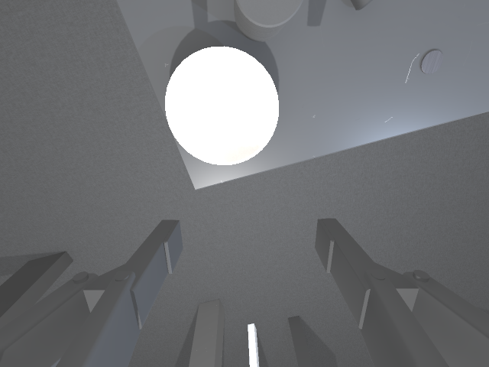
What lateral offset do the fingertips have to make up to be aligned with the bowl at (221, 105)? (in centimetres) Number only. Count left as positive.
2.7
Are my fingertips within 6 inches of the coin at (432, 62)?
nope
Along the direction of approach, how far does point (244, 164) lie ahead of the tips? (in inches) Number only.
5.6
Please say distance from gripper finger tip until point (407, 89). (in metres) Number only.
0.233
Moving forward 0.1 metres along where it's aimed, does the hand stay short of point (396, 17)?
yep
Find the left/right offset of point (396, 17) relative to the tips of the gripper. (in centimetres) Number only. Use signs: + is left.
-13.5
